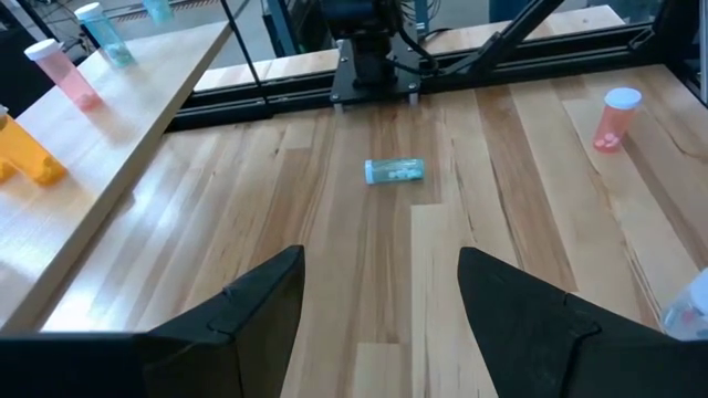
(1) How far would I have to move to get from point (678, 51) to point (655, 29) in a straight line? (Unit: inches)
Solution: The segment joining point (678, 51) and point (655, 29) has a length of 1.6 inches.
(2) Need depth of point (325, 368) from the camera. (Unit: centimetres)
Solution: The distance between the lens and point (325, 368) is 28.5 centimetres.
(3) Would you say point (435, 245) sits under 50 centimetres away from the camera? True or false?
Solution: true
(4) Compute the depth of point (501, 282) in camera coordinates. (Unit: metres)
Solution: In camera coordinates, point (501, 282) has a depth of 0.081 metres.
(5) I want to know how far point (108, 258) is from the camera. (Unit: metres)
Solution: The depth of point (108, 258) is 0.421 metres.
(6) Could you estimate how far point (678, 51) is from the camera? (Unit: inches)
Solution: Looking through the camera, point (678, 51) is about 16.9 inches away.
